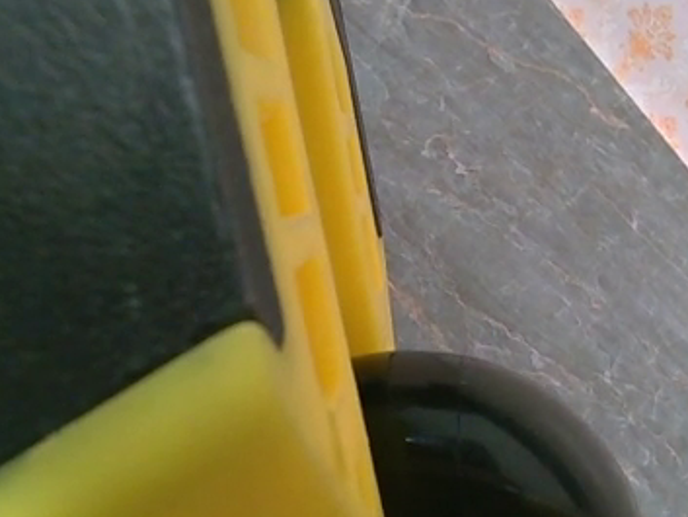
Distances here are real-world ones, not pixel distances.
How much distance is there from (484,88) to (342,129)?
0.501 metres

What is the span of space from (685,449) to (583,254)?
14.2 centimetres

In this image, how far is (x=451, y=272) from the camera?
452mm

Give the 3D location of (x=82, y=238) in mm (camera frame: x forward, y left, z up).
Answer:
(49, 16, 1)

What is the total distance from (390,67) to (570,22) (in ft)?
0.806

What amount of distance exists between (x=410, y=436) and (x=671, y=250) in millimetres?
513

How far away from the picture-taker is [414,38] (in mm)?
584

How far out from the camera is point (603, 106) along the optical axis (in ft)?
2.007

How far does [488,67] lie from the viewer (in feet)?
1.939

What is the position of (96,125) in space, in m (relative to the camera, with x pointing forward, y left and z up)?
(0.048, 0.015, 0.008)

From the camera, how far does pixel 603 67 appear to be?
25.51 inches

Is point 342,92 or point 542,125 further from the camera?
point 542,125

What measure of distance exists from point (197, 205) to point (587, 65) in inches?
25.71

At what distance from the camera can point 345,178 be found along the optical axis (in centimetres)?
9.4

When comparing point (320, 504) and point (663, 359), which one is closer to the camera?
point (320, 504)

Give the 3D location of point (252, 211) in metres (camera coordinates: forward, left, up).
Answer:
(0.052, 0.006, 0.003)

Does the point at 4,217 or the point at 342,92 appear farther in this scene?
the point at 342,92

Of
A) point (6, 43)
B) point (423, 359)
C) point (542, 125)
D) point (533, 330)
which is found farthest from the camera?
point (542, 125)

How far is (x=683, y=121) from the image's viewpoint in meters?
0.621

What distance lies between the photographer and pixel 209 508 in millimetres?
54

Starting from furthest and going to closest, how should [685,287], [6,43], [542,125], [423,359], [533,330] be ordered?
[542,125], [685,287], [533,330], [423,359], [6,43]

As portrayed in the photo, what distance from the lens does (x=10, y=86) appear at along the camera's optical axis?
0.156ft
